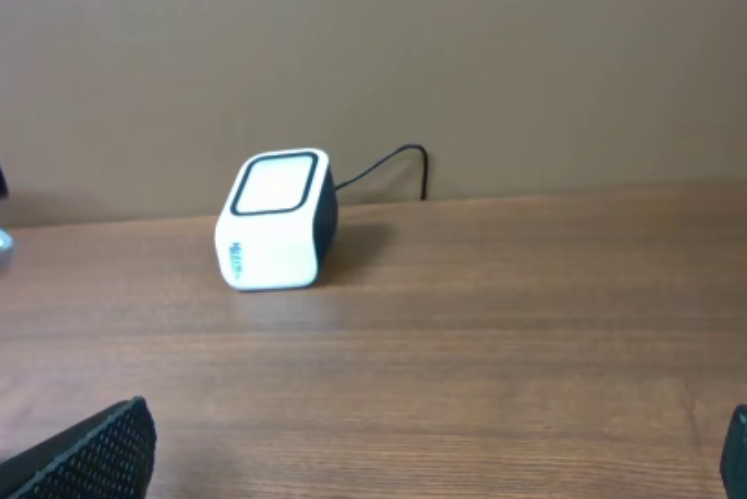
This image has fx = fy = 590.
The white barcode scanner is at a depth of 504 millimeters.
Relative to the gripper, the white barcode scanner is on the left.
